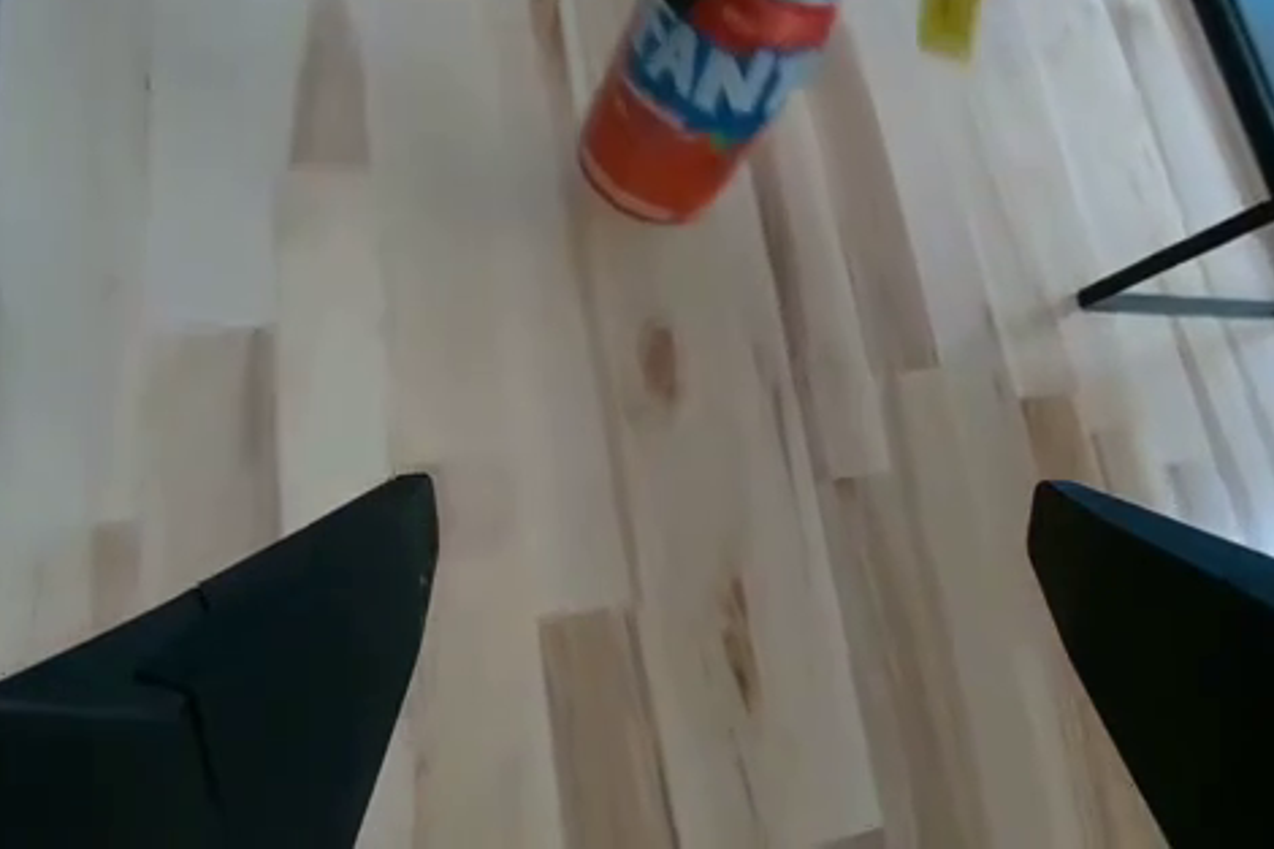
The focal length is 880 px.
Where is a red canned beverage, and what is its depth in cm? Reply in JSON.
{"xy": [706, 71], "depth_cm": 30.3}
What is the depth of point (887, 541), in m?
0.40
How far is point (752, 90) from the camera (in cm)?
31.1
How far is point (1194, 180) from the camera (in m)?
0.58
